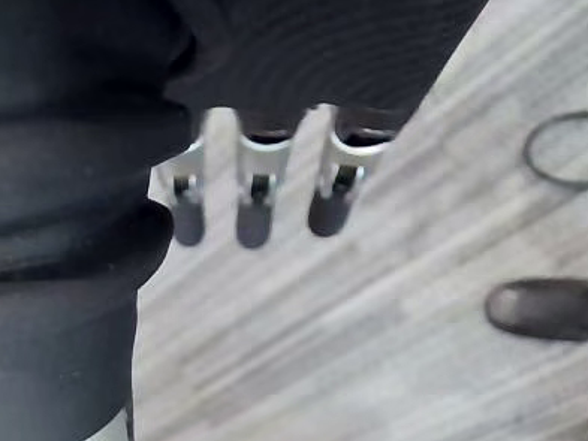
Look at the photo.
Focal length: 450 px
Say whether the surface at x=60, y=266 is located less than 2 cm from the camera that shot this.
No.
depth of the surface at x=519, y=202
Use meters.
0.604 m.
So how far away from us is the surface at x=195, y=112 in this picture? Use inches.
3.4 in.
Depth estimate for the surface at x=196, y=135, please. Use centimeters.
10.8 cm.
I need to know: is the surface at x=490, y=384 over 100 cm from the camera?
No.
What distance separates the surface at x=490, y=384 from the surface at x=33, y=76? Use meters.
0.642 m.
